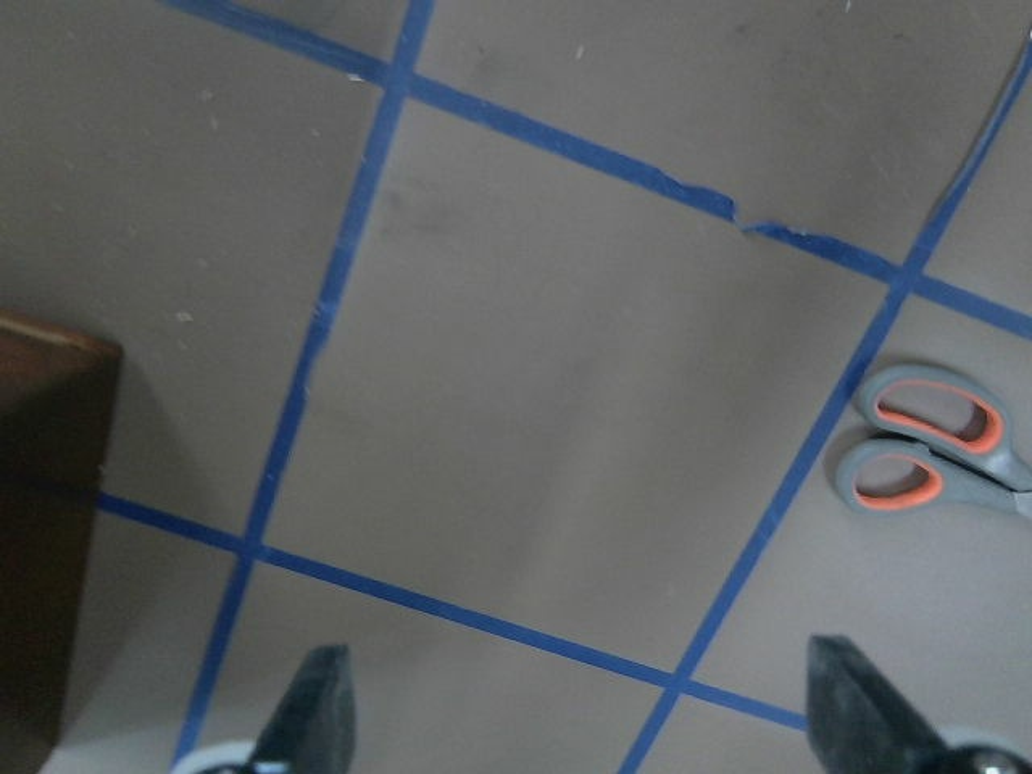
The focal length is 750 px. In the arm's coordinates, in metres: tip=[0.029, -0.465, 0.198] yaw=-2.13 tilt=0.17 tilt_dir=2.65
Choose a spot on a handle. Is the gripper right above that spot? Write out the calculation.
Handle: pixel (987, 452)
Where the gripper would land: (541, 398)
Offset right in the image ≈ 0.209 m
Offset up in the image ≈ -0.029 m
Image right, in the arm's axes = (cos(yaw), sin(yaw)) = (cos(-2.13), sin(-2.13)) = (-0.531, -0.848)
Image up, in the arm's axes = (-sin(yaw), cos(yaw)) = (0.848, -0.531)
Move = offset right × image right + offset up × image up = 0.209 × (-0.531, -0.848) + (-0.029) × (0.848, -0.531) = (-0.136, -0.162) m
New position = tip + move = (0.029, -0.465) + (-0.136, -0.162) = (-0.107, -0.627) m
Length of the move = √((-0.136)² + (-0.162)²) = 0.212 m
Lined up (within 0.02 m)? 0.212 ≥ 0.02, so no
